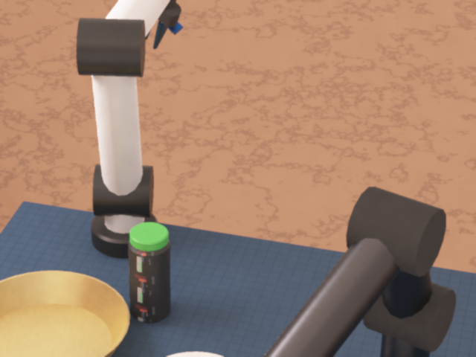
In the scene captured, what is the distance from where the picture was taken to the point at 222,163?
152.45 inches

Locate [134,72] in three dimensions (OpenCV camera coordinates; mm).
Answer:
(-142, -146, 1979)

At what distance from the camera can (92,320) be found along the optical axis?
210.8 cm

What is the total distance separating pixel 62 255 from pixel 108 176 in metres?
0.17

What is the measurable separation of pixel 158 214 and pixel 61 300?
1.52 metres

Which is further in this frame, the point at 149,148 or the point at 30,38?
the point at 30,38

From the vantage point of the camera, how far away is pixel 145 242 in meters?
2.03

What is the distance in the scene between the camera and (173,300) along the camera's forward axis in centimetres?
216.1

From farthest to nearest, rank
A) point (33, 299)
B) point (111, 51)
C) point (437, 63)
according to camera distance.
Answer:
point (437, 63), point (33, 299), point (111, 51)

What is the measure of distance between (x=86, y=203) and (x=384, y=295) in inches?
78.22

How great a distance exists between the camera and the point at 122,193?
86.53 inches

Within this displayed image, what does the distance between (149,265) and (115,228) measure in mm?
212

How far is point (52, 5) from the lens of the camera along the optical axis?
468.6 cm

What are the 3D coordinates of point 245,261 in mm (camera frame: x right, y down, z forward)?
(12, 130, 2250)

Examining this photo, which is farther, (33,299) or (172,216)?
(172,216)

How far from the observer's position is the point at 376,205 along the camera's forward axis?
169.3cm

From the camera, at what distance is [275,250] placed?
2.28 m

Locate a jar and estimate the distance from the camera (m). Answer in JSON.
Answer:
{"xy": [149, 272], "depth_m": 2.056}
